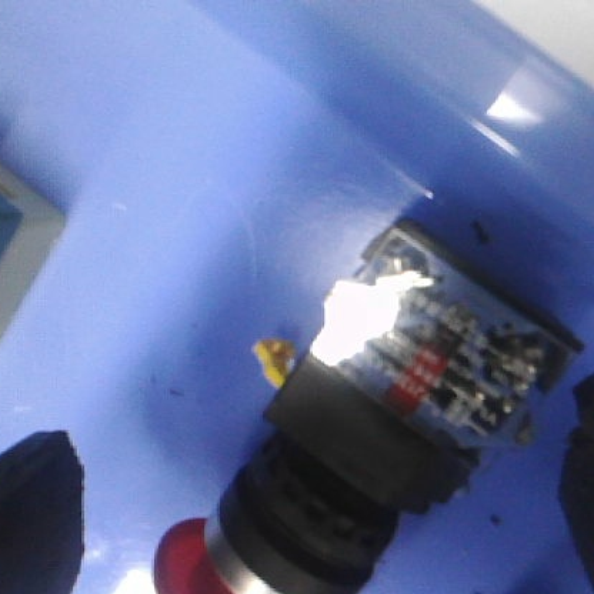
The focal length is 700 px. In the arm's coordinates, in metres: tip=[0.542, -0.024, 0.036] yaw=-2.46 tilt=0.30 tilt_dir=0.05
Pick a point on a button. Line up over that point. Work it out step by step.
Button: at (364, 457)
Going straight down, the gripper lands at: (319, 514)
Offset right in the image ≈ 0.008 m
Offset up in the image ≈ 0.014 m
Image right, in the arm's axes = (cos(yaw), sin(yaw)) = (cos(-2.46), sin(-2.46)) = (-0.777, -0.630)
Image up, in the arm's axes = (-sin(yaw), cos(yaw)) = (0.630, -0.777)
Move = offset right * image right + offset up * image up = 0.008 * (-0.777, -0.630) + 0.014 * (0.630, -0.777) = (0.003, -0.016) m
Target = tip + move = (0.542, -0.024) + (0.003, -0.016) = (0.545, -0.040) m
Length of the move = sqrt(0.003^2 + (-0.016)^2) = 0.016 m
Already lined up (within 0.02 m)? 0.016 < 0.02, so yes
